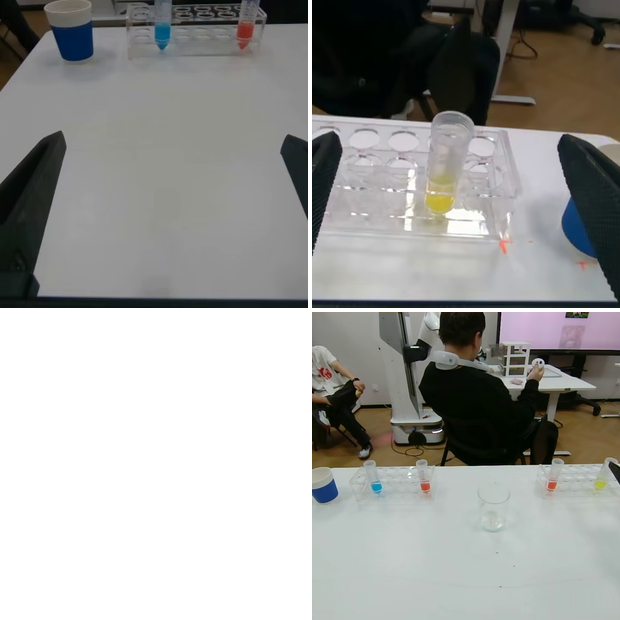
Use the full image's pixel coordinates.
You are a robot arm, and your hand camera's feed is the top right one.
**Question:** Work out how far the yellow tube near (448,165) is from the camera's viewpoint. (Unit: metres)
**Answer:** The yellow tube near (448,165) sits about 0.212 m away.

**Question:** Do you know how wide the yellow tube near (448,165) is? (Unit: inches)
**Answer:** Probably around 1.0 in.

